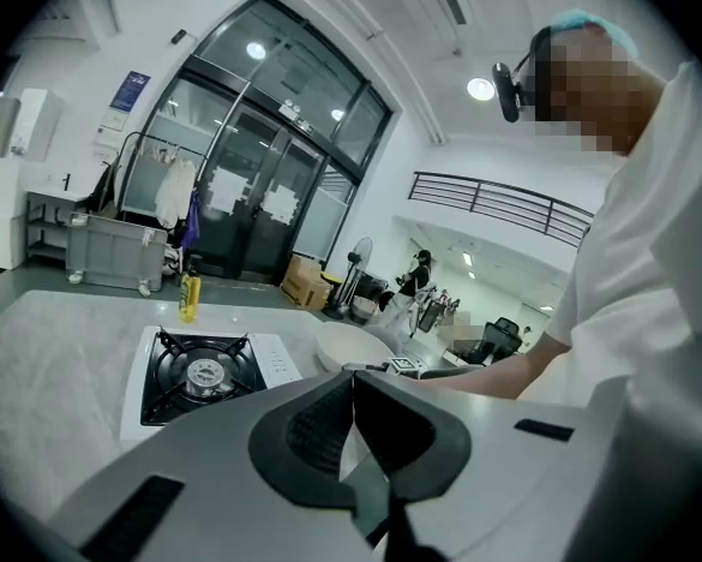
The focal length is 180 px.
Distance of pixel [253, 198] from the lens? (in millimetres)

2333 millimetres

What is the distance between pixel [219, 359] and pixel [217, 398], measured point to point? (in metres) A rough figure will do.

0.09 metres

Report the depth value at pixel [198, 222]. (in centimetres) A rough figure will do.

193 centimetres

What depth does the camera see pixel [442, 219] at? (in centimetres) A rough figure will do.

357 centimetres

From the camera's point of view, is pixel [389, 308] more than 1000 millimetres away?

yep

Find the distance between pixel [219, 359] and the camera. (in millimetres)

294 millimetres

